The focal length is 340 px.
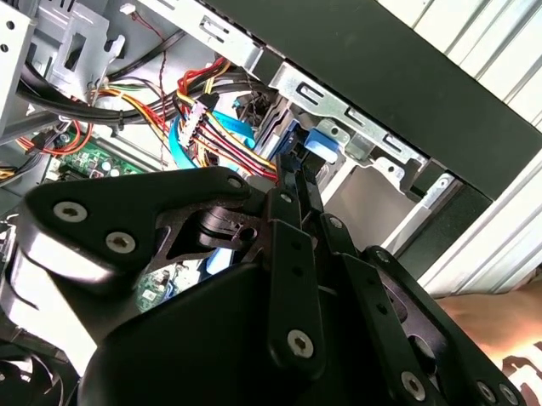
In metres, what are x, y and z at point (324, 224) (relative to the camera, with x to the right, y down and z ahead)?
(0.019, 0.008, 0.122)

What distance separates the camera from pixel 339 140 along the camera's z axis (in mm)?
167

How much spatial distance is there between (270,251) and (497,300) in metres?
0.453

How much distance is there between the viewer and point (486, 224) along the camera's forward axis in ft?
1.239

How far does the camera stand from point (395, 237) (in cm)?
18.1

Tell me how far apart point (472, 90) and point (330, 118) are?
62 mm

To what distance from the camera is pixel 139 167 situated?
328 mm

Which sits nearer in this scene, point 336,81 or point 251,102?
point 336,81

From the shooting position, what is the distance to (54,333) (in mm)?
69

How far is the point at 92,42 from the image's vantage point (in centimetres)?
23.6

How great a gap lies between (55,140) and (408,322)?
1.072ft

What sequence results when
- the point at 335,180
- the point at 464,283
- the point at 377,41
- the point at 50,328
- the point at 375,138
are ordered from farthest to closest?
the point at 464,283 > the point at 335,180 > the point at 375,138 > the point at 377,41 > the point at 50,328

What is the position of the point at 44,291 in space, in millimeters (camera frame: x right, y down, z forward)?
(-45, 18, 67)

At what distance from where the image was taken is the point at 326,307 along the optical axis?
88 mm

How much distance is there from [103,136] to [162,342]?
1.008ft

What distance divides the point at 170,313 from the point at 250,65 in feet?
0.366

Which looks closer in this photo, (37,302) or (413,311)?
(37,302)

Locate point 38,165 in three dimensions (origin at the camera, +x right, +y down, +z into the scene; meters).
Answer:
(-0.222, -0.036, 0.317)

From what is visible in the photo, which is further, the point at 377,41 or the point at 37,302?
the point at 377,41

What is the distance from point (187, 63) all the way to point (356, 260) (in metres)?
0.258

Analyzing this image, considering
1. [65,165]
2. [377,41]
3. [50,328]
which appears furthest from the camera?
[65,165]

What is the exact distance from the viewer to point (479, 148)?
155mm

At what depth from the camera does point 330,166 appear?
0.185 metres
